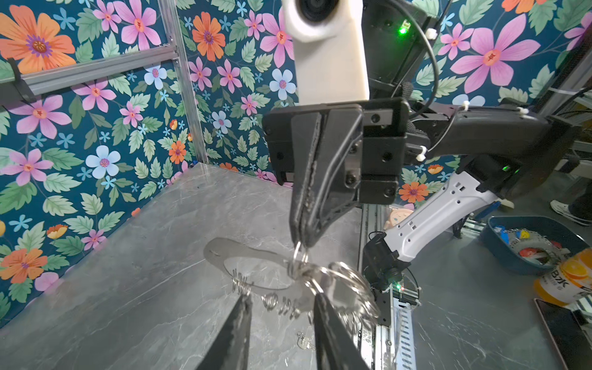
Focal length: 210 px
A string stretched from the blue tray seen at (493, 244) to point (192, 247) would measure 88.4 centimeters.
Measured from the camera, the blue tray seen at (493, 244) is 60.5 centimeters away.
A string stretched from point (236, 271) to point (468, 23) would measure 76.2 centimeters.
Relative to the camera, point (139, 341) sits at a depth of 43.6 centimeters.
